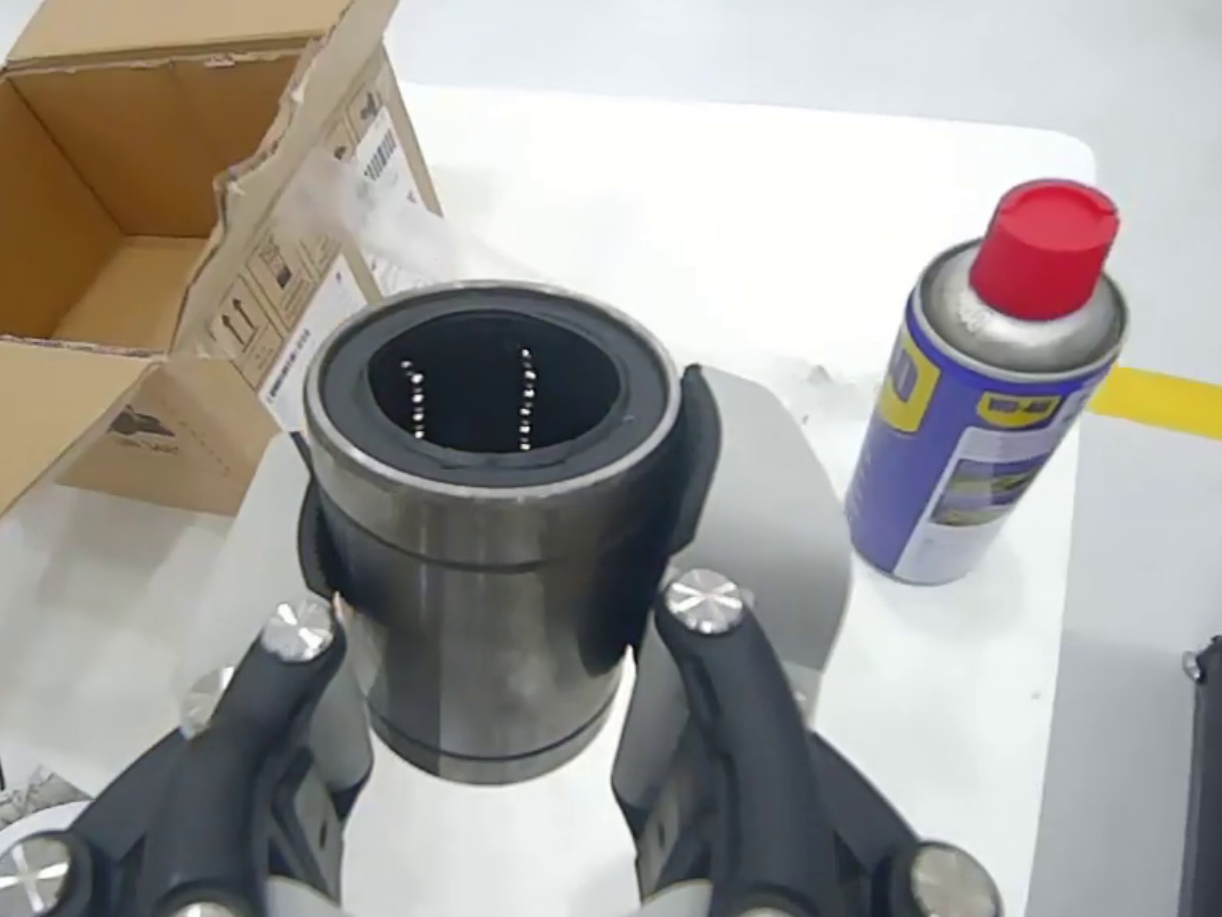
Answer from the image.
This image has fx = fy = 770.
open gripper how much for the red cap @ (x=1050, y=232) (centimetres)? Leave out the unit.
3.4
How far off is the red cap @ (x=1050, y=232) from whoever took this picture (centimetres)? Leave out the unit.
21.5
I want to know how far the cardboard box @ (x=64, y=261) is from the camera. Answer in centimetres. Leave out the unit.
58.0
